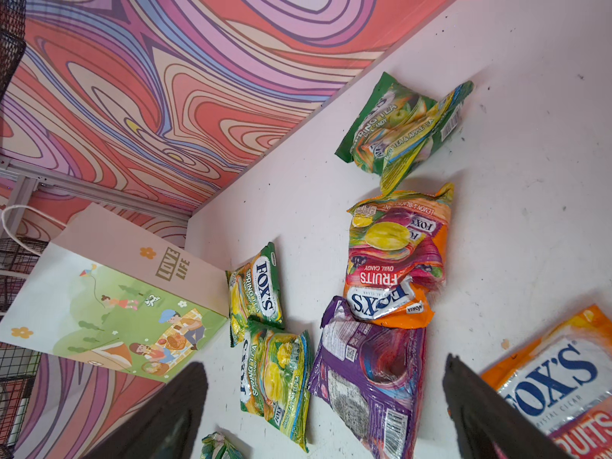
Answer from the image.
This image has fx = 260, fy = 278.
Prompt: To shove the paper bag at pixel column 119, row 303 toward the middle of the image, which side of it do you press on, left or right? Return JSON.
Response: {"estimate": "left"}

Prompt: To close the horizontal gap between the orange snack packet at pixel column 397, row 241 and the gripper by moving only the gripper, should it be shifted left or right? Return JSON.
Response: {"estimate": "right"}

